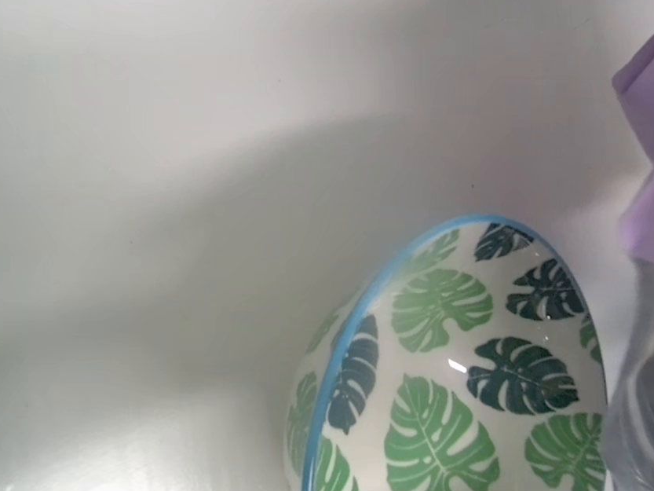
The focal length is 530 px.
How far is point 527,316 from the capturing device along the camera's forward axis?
179 millimetres

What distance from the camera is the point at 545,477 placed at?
187mm

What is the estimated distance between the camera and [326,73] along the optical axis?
0.18 m

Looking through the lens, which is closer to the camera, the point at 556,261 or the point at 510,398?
the point at 556,261

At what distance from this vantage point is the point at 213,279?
0.514 ft

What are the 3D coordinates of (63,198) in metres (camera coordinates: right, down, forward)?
(-0.068, -0.011, 0.133)

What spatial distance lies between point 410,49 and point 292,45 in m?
0.06

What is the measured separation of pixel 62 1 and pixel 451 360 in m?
0.16

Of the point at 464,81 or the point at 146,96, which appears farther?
the point at 464,81

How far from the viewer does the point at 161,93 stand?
148mm

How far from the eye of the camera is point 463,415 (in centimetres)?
19.1

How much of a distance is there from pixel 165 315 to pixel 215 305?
15 mm

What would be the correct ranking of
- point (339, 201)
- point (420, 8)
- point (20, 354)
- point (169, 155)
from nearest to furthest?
point (20, 354), point (169, 155), point (339, 201), point (420, 8)

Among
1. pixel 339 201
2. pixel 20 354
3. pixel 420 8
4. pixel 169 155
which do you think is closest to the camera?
pixel 20 354

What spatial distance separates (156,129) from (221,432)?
8.6 cm

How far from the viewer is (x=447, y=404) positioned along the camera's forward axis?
191mm

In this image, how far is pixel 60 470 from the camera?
0.433 ft

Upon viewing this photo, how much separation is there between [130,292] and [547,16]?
232 mm

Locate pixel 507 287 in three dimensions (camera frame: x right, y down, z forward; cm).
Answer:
(5.8, 1.3, 17.3)

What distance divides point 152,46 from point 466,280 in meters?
0.12

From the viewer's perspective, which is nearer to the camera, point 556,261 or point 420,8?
point 556,261

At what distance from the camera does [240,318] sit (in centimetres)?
16.2

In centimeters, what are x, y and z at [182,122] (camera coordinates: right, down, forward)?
(-4.2, -3.3, 15.1)
